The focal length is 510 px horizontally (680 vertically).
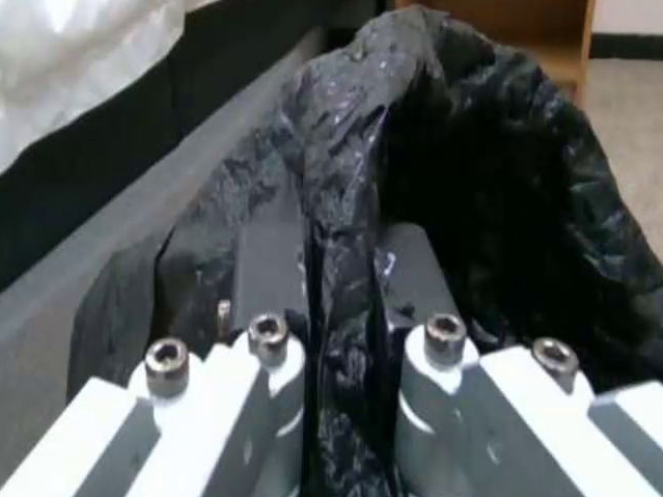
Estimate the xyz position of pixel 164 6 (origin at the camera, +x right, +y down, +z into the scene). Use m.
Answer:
(-0.169, -0.184, 0.490)

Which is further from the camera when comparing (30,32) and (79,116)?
(79,116)

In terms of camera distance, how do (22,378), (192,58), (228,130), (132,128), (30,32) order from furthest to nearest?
(228,130), (192,58), (132,128), (22,378), (30,32)

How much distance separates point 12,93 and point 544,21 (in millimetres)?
1227

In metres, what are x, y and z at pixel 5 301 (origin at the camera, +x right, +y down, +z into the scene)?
(-0.294, 0.036, 0.429)

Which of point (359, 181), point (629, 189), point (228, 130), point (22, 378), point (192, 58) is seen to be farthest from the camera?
point (629, 189)

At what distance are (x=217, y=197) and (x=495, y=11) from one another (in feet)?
4.392

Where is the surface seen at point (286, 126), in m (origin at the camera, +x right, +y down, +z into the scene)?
(-0.012, -0.025, 0.138)

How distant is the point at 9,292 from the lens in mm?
435

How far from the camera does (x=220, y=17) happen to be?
0.666 metres

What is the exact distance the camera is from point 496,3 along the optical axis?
4.313 ft

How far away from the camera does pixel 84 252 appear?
1.619 ft

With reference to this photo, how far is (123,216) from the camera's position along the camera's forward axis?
21.35 inches

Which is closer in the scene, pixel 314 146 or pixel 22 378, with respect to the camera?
pixel 314 146

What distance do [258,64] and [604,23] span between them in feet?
3.146

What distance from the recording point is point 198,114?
0.670 m

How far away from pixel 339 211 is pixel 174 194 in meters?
0.527

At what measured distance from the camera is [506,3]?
4.276 feet

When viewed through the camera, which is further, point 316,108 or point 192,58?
point 192,58

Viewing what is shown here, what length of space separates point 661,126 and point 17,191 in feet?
3.681

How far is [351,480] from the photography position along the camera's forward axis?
3.86 inches

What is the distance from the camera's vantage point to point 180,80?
0.617 metres

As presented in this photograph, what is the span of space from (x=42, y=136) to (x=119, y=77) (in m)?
0.085
